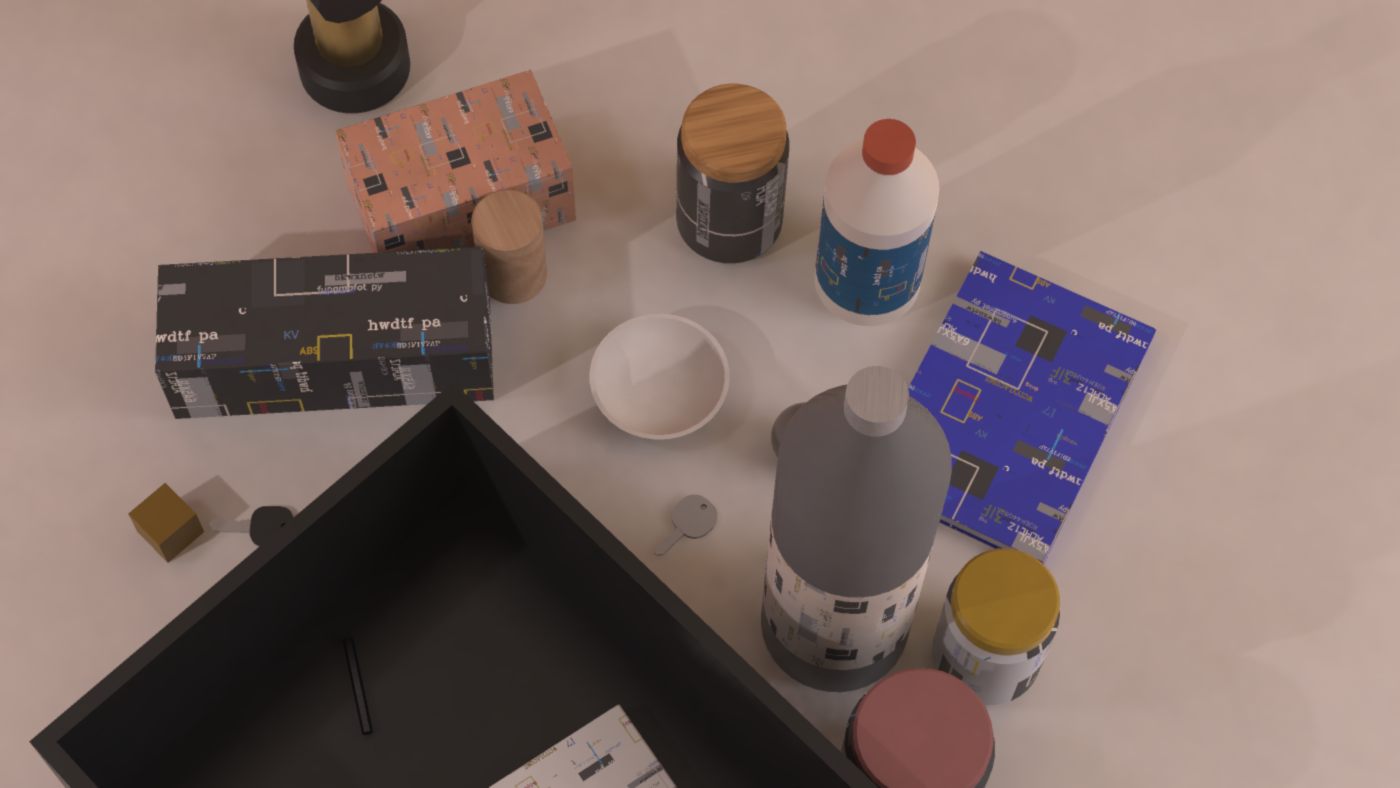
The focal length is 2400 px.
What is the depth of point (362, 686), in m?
1.395
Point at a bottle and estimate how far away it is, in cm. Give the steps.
Location: (876, 226)
Endpoints: (822, 215), (931, 229)
Size in pixels = √((931 − 822)² + (229 − 215)²) = 110 px
Actual size ≈ 6.5 cm
Depth = focal length × actual size / size in pixels = 2400 × 6.5 / 110 = 141.8 cm
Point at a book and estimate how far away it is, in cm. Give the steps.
Location: (1024, 400)
Endpoints: (920, 364), (1098, 449)
Size in pixels = √((1098 − 920)² + (449 − 364)²) = 197 px
Actual size ≈ 12.0 cm
Depth = focal length × actual size / size in pixels = 2400 × 12.0 / 197 = 146.2 cm
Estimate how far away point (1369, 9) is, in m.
1.619
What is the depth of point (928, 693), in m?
1.295
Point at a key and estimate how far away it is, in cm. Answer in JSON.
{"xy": [257, 523], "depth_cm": 144.2}
